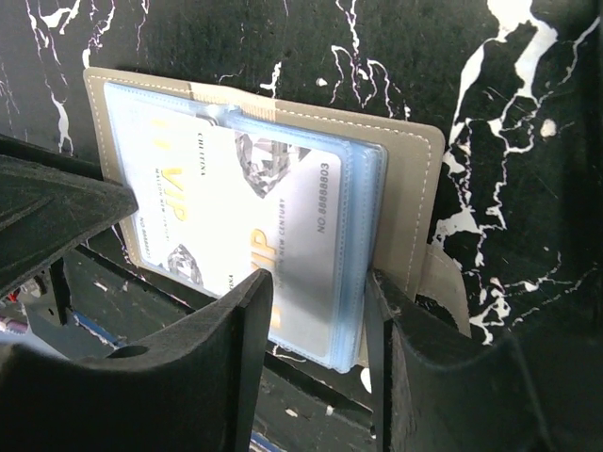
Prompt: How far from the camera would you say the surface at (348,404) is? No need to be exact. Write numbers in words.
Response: Two hundred three millimetres

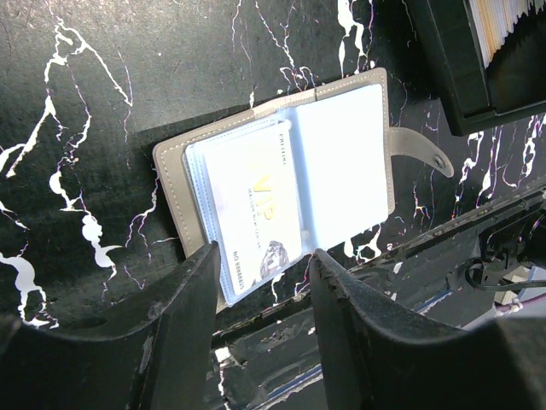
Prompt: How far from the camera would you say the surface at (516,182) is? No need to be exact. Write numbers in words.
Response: Three hundred ninety millimetres

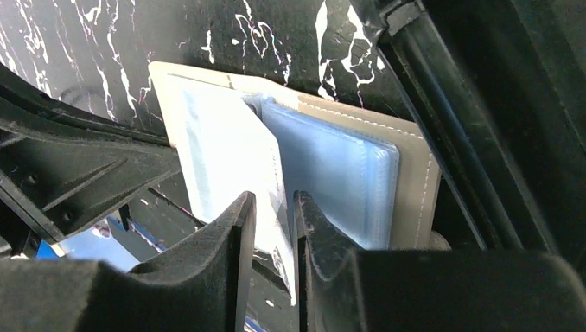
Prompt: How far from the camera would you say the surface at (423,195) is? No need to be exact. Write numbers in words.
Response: One hundred twenty-eight millimetres

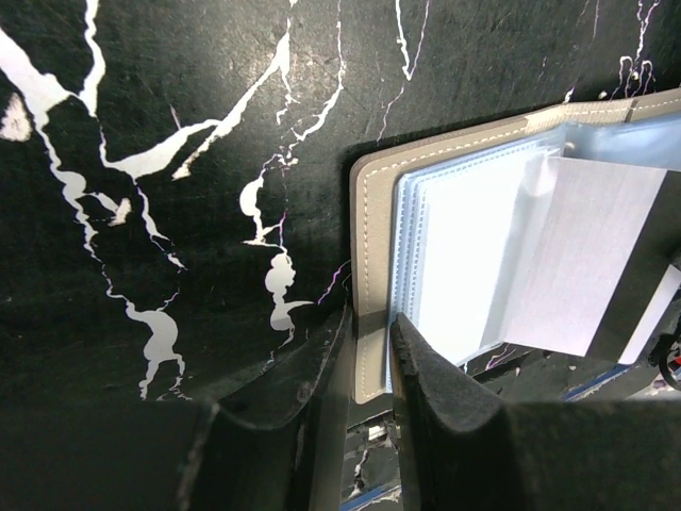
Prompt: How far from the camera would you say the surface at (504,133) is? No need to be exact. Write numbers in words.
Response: One hundred thirty-two millimetres

